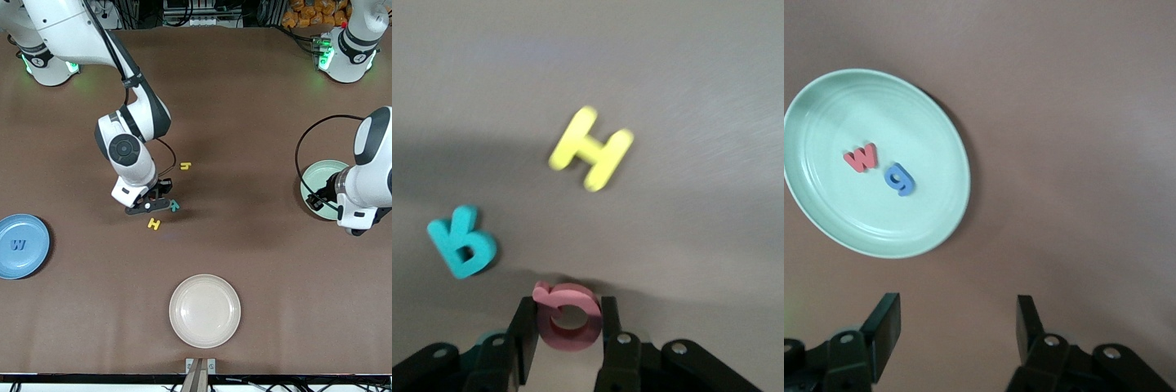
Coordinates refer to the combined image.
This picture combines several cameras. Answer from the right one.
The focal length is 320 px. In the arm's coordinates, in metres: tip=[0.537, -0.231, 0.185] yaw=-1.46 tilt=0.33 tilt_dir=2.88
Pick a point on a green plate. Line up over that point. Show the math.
Green plate: pixel (935, 138)
Where the gripper would land: (989, 190)
Offset right in the picture ≈ -0.053 m
Offset up in the picture ≈ 0.056 m
Picture right, in the arm's axes = (cos(yaw), sin(yaw)) = (cos(-1.46), sin(-1.46)) = (0.111, -0.994)
Picture up, in the arm's axes = (-sin(yaw), cos(yaw)) = (0.994, 0.111)
Move = offset right * picture right + offset up * picture up = -0.053 * (0.111, -0.994) + 0.056 * (0.994, 0.111) = (0.050, 0.059) m
Target = tip + move = (0.537, -0.231) + (0.050, 0.059) = (0.587, -0.172) m
Length of the move = sqrt(0.050^2 + 0.059^2) = 0.077 m
Already lined up (within 0.02 m)? 0.077 >= 0.02, so no
